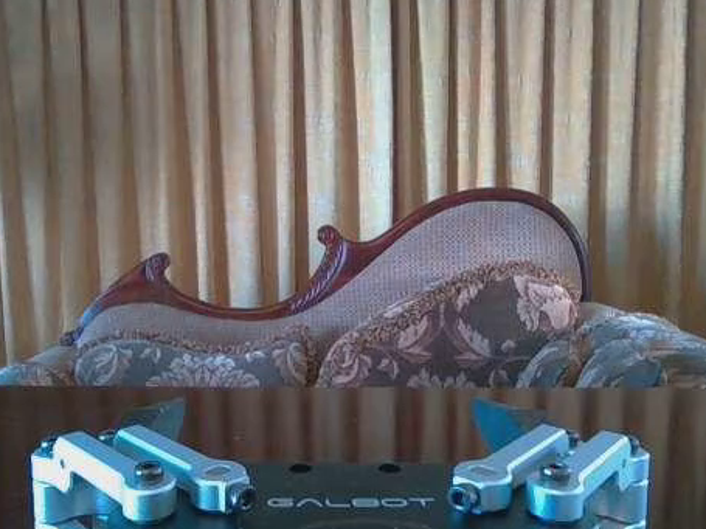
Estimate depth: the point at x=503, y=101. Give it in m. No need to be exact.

approx. 2.49 meters

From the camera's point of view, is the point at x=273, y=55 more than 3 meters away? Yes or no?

no

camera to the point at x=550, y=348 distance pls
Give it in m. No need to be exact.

approx. 1.54 meters

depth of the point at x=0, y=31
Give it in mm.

approx. 2398 millimeters

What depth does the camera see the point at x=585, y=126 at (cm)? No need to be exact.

approx. 248 centimeters

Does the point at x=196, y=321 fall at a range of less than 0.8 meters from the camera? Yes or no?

no

